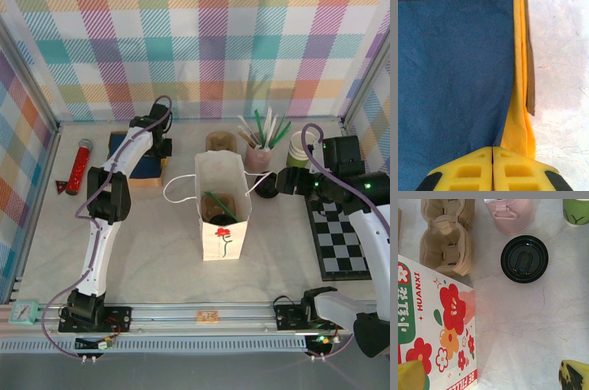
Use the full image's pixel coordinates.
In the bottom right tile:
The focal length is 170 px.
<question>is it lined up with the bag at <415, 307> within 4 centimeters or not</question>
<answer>No.</answer>
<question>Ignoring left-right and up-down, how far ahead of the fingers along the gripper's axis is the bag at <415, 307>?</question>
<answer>11.9 centimeters.</answer>
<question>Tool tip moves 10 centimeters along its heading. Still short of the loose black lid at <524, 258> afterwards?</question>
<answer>Yes.</answer>
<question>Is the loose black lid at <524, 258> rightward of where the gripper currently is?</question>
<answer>Yes.</answer>
